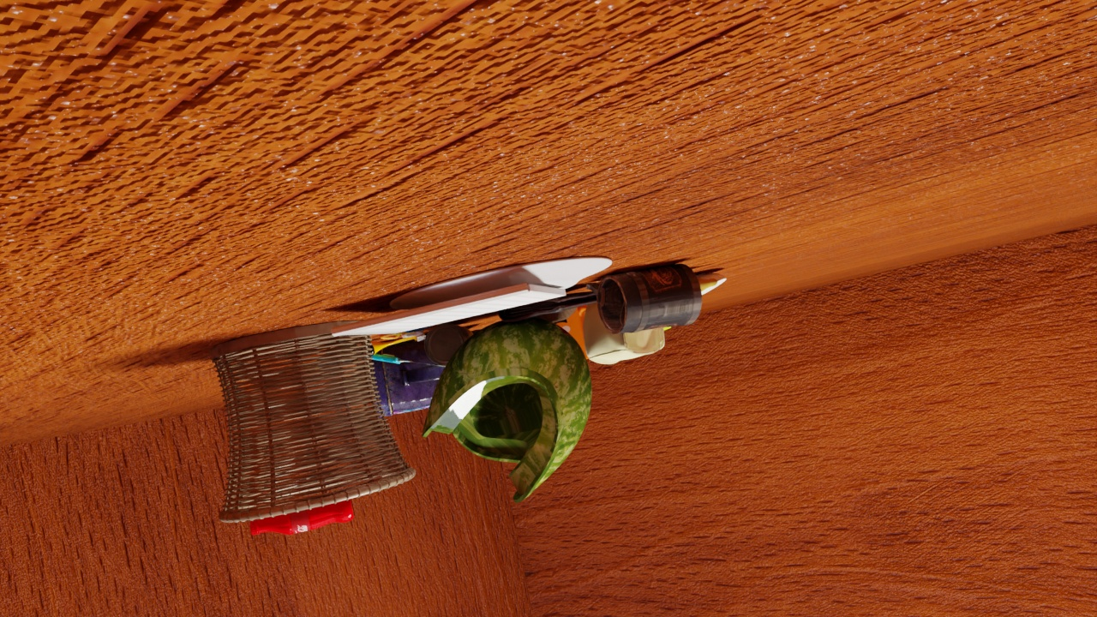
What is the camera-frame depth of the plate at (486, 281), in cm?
85.0
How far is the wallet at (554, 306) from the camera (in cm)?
107.0
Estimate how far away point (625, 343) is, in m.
1.171
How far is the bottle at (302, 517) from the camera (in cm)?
95.3
